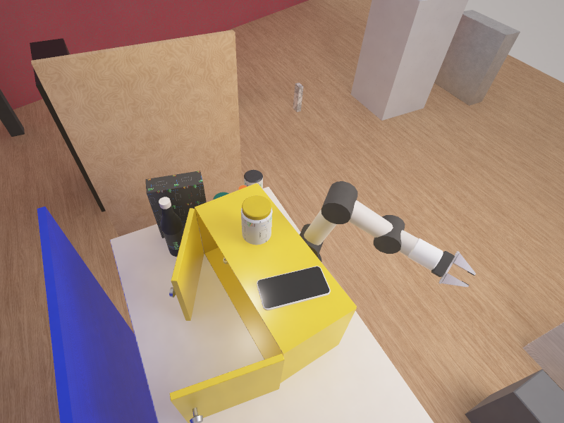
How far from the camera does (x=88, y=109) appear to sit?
43.50 inches

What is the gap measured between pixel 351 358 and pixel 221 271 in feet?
1.492

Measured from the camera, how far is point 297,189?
2.625 m

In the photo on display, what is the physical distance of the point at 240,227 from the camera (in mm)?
909

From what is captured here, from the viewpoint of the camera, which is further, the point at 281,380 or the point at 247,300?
the point at 247,300

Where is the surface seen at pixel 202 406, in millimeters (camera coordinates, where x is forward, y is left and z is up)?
(737, 170, -418)

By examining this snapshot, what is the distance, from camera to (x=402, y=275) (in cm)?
217.5

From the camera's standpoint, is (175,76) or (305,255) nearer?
(305,255)

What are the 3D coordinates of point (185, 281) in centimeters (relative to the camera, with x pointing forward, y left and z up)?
(87.5, 24.7, -17.8)

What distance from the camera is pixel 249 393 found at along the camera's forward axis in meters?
0.789

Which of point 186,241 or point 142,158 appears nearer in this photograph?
point 186,241

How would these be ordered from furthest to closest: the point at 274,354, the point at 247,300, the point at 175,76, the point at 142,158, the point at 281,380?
the point at 142,158, the point at 175,76, the point at 247,300, the point at 274,354, the point at 281,380

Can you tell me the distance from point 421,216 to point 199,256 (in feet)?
6.388

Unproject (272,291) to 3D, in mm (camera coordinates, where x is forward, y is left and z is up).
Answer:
(783, 22, -182)

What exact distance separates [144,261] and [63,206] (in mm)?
1705

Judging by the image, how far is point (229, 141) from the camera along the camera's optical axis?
1.473 metres

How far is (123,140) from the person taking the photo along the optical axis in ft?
4.060

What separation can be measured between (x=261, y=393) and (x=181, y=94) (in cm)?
98.8

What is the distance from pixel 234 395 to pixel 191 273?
331mm

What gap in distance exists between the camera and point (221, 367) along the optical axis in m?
0.890

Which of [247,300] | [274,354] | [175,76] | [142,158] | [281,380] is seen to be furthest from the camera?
[142,158]

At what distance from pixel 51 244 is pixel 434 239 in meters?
2.228

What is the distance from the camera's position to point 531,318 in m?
2.030
